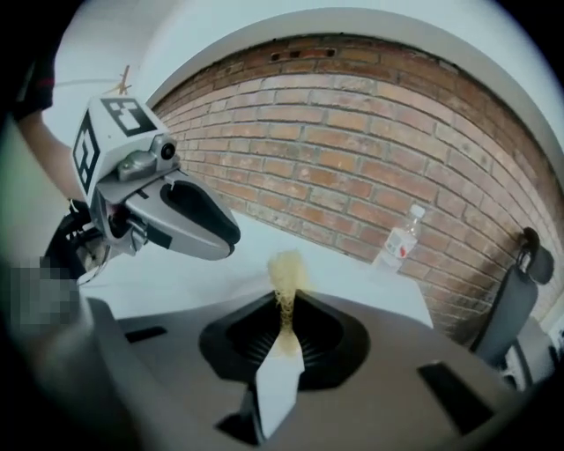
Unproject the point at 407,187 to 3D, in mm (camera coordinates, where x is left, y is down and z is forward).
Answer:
(-327, -99, 275)

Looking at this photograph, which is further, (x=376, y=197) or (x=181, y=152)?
(x=181, y=152)

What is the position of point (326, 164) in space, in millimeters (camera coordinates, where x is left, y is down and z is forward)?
(-119, -172, 355)

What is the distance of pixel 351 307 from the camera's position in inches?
2.63

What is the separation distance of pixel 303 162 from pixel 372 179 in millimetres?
203

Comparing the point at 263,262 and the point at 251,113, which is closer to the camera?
the point at 263,262

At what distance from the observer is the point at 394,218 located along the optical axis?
0.315 meters

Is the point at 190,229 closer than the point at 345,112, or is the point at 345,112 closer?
the point at 190,229

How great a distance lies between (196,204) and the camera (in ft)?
0.451

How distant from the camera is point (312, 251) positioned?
1.349 ft

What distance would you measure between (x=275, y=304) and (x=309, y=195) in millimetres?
360

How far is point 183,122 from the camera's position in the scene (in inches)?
22.45

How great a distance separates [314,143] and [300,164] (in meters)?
0.076

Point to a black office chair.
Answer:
[519,299]

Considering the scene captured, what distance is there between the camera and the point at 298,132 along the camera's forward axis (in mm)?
355

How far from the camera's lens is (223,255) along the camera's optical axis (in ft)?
0.361

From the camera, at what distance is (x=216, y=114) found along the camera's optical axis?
455 mm

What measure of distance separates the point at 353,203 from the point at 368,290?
0.793 ft

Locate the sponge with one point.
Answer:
(285, 271)
